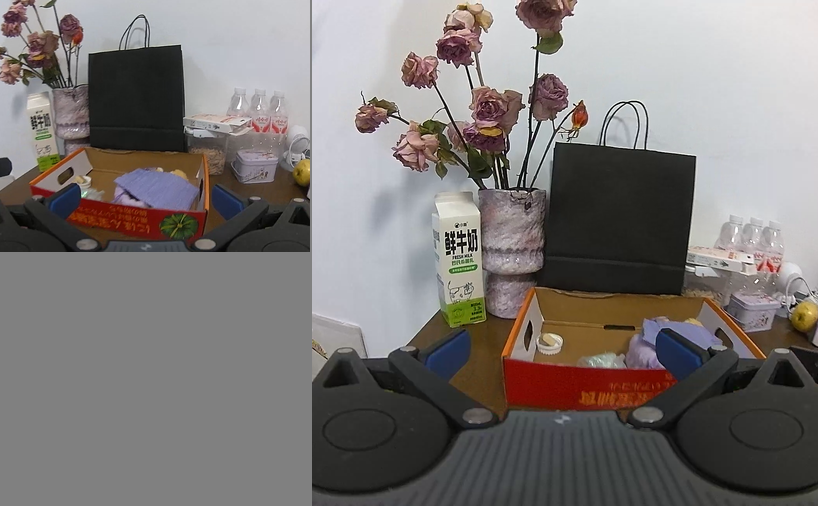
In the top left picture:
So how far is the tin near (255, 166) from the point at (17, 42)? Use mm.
About 939 mm
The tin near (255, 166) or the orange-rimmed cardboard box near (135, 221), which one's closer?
The orange-rimmed cardboard box
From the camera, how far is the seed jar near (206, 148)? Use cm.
About 50.1 cm
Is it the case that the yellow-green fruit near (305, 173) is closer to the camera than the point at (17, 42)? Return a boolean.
True
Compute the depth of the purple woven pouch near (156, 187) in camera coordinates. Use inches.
About 13.7 in
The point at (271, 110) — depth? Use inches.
About 20.2 in
